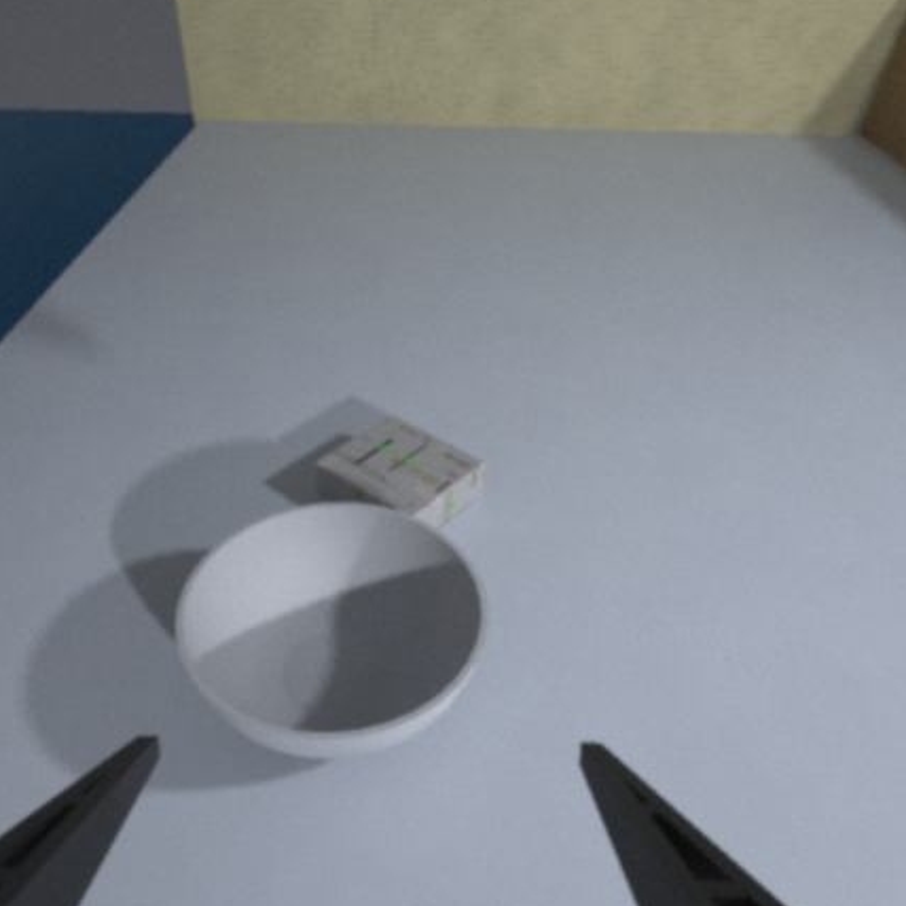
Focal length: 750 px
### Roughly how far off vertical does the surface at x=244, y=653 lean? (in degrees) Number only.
46

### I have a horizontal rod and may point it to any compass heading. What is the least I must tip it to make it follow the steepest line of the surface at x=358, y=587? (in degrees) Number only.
47

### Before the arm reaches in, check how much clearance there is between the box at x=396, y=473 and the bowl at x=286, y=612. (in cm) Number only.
3.4

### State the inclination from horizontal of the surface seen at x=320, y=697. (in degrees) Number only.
0

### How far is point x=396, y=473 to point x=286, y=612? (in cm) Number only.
11.6

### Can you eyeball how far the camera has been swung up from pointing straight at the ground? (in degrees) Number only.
53

